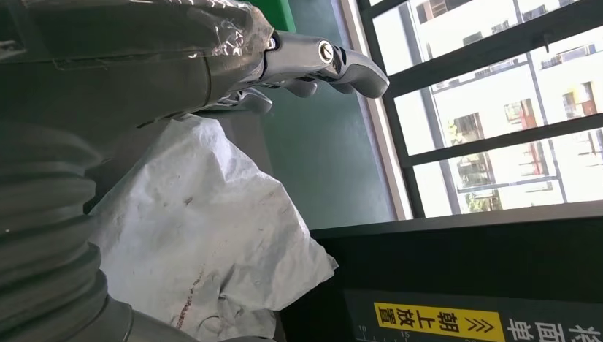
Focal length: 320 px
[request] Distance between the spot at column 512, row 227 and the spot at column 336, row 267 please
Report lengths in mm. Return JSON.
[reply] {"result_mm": 131}
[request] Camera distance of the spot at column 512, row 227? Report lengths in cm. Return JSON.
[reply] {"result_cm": 17.8}
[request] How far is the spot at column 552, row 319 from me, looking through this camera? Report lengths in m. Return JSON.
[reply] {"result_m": 0.173}
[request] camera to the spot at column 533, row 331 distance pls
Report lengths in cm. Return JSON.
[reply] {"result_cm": 17.9}
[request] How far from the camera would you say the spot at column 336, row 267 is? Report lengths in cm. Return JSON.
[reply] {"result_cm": 25.7}
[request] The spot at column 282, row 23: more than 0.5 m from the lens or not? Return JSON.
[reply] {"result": false}
